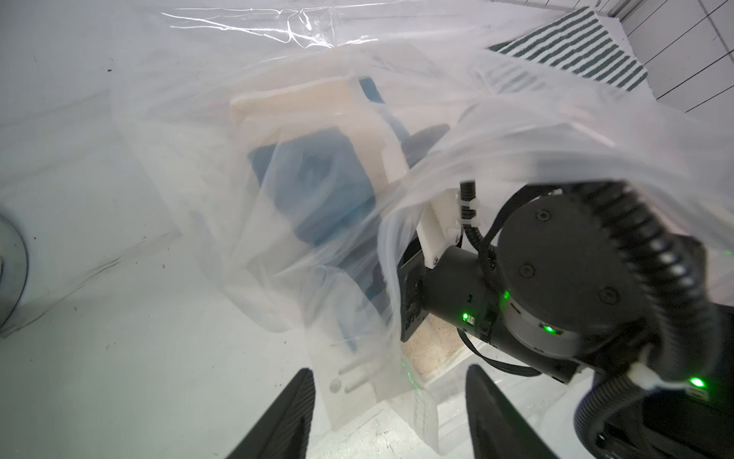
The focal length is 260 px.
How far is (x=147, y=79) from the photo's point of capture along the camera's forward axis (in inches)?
11.50

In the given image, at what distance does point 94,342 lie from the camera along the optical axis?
0.740 feet

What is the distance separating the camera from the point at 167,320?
242mm

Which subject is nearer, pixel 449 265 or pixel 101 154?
pixel 449 265

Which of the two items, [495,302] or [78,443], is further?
[78,443]

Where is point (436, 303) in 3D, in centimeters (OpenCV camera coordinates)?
(4.5, 5.2, 19.3)

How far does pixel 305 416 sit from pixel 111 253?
11.04 inches

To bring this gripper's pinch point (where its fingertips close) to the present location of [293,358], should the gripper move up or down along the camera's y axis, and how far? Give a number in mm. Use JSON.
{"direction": "down", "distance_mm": 70}

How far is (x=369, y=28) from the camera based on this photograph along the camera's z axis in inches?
15.01

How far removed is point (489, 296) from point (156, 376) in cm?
29.0

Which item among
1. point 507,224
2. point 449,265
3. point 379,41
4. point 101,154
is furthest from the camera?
point 379,41

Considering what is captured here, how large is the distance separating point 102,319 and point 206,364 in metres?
0.098

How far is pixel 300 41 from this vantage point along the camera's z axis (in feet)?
1.142

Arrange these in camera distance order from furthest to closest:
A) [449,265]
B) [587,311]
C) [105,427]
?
1. [105,427]
2. [449,265]
3. [587,311]

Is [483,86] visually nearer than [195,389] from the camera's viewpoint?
No

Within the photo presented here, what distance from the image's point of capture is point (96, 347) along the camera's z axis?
0.225 meters

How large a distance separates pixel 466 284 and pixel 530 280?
0.247 ft

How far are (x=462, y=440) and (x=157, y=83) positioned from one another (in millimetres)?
503

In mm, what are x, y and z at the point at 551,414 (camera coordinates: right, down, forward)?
(207, 205, 305)

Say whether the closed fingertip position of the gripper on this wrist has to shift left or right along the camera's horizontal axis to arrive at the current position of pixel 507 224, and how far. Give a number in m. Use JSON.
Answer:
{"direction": "right", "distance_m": 0.061}

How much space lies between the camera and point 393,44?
38.4 cm

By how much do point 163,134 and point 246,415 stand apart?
0.286 metres

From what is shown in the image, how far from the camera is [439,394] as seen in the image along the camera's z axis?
0.281 m

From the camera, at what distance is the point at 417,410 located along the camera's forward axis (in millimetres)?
267

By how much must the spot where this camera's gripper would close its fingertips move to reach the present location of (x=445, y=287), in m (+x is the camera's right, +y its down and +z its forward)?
(0.050, -0.011, 0.092)

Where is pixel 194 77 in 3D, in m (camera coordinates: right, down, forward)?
(-0.216, -0.170, 0.305)

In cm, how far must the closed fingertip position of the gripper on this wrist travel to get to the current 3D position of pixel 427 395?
22.0
